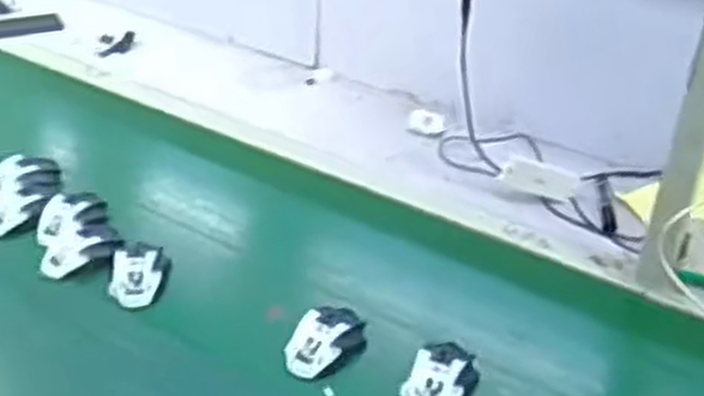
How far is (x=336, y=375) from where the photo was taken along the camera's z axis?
3.396ft

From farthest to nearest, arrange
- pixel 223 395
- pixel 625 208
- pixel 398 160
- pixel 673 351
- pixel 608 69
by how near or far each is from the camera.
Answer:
pixel 608 69 > pixel 398 160 > pixel 625 208 > pixel 673 351 > pixel 223 395

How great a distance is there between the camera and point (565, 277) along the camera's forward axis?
1193mm

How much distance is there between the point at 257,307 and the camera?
1.134 metres

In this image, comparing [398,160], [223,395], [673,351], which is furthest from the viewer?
[398,160]

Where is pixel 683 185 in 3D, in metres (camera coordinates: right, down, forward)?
(0.393, -0.015, 1.110)

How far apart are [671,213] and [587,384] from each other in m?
0.232

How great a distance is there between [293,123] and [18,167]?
473 mm

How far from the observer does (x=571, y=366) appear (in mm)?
1132

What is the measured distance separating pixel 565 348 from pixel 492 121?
56.1 centimetres

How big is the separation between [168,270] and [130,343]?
0.115m

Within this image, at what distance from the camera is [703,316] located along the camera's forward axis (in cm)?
114.9

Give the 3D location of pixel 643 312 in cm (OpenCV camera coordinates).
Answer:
(36.9, 14.5, 117.5)

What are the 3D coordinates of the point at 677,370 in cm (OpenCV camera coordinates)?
(41.2, 21.9, 117.8)

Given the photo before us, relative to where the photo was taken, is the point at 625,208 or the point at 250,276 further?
the point at 625,208

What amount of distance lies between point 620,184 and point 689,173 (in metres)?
0.334

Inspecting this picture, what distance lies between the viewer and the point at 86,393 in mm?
1039

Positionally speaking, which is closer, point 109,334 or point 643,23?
point 109,334

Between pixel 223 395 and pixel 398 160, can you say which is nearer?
pixel 223 395

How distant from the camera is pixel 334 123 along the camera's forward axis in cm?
155.7

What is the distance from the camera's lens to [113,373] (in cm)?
106.2

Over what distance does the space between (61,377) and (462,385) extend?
0.465m

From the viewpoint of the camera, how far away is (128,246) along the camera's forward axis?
46.57 inches
